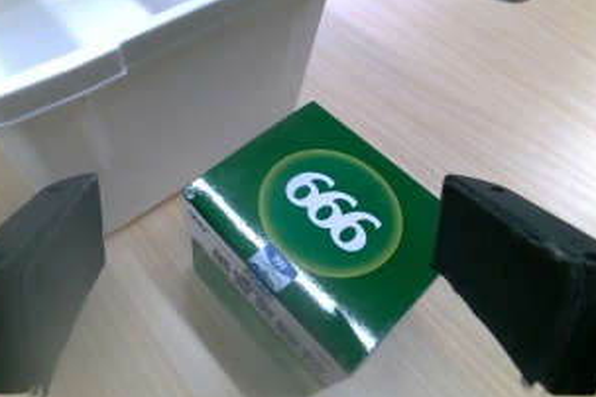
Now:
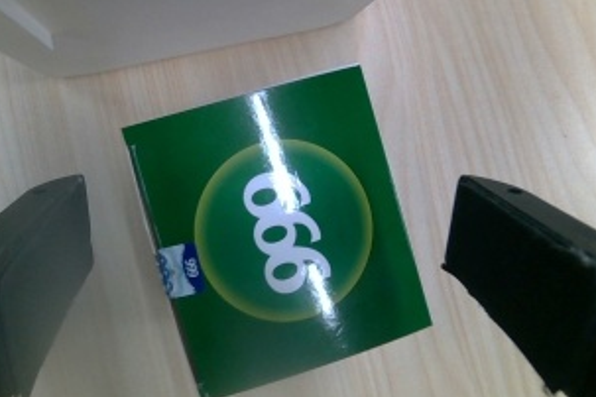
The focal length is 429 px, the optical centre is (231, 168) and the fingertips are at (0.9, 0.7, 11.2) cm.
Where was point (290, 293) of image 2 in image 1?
[360, 249]
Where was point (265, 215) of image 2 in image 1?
[311, 203]
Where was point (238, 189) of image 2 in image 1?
[282, 194]
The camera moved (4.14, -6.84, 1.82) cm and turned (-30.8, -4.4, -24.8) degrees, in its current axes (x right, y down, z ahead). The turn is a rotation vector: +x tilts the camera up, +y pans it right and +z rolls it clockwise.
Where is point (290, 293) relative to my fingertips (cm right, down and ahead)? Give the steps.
In image 1: (360, 249)
Lens distortion: small
Without the rotation = (360, 249) rotated by (30.8, 4.4, 24.8) degrees = (401, 76)
Disparity in y = 76 - 293 = -217 px
Pixels from centre = 76 - 168 = -92 px
Depth = (focal length × move down - pixels from centre × move ahead) / disparity = (429 × (-6.84) - (-92) × 1.82) / (-217) = (-2934.36 - (-167.44)) / (-217) = -2766.92 / (-217) = 12.8 cm
Right of the camera = (x - centre x) × depth / focal length = (290 - 231) × 12.8 / 429 = 1.8 cm
Down from the camera = (y - centre y) × depth / focal length = (293 - 168) × 12.8 / 429 = 3.7 cm
From the fingertips = (right, down, depth) - fingertips = (1.8, 3.7, 12.8) - (0.9, 0.7, 11.2) = (0.9, 3.0, 1.6) cm
Between the fingers? no
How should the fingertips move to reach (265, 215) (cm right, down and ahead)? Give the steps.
In image 1: (311, 203)
Lens distortion: small
Without the rotation = (311, 203) rotated by (30.8, 4.4, 24.8) degrees = (383, 8)
Disparity in y = 8 - 215 = -207 px
Pixels from centre = 8 - 168 = -160 px
Depth = (focal length × move down - pixels from centre × move ahead) / disparity = (429 × (-6.84) - (-160) × 1.82) / (-207) = (-2934.36 - (-291.2)) / (-207) = -2643.16 / (-207) = 12.8 cm
Right of the camera = (x - centre x) × depth / focal length = (265 - 231) × 12.8 / 429 = 1.0 cm
Down from the camera = (y - centre y) × depth / focal length = (215 - 168) × 12.8 / 429 = 1.4 cm
From the fingertips = (right, down, depth) - fingertips = (1.0, 1.4, 12.8) - (0.9, 0.7, 11.2) = (0.1, 0.7, 1.6) cm
Between the fingers? maybe
